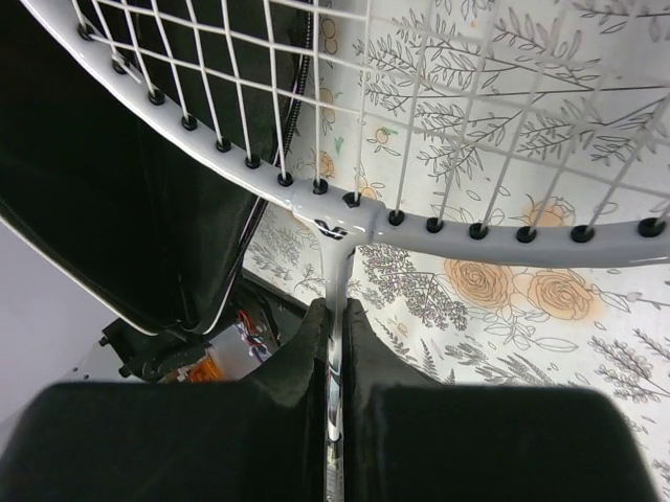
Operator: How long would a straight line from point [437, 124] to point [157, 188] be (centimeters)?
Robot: 21.7
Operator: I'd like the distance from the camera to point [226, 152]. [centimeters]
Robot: 12.0
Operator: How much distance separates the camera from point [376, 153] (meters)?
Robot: 0.221
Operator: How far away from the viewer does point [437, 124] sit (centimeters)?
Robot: 18.4
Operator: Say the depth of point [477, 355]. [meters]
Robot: 0.246
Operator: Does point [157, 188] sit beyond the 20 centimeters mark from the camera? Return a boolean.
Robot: true
